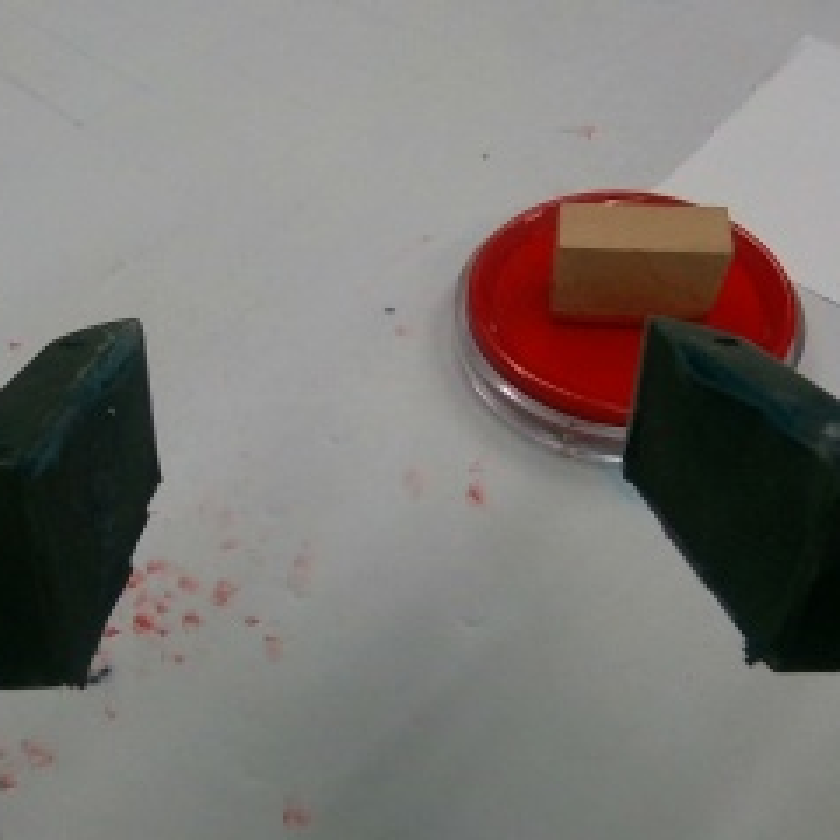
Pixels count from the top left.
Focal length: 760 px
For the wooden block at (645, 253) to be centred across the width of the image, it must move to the left.
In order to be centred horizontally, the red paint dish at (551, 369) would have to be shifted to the left.
